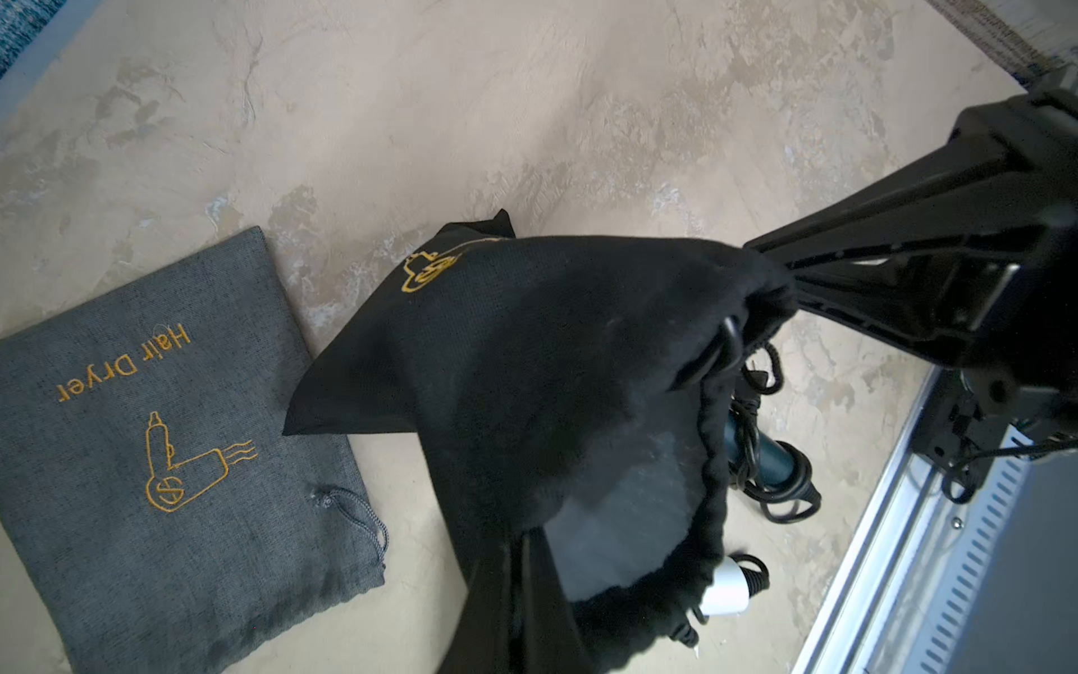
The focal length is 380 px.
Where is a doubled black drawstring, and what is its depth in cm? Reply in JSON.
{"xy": [327, 497], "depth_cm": 26.1}
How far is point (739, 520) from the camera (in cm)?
31.2
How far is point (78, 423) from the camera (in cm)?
24.6
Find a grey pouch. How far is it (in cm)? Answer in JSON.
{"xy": [181, 534], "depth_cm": 25.3}
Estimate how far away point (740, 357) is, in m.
0.11
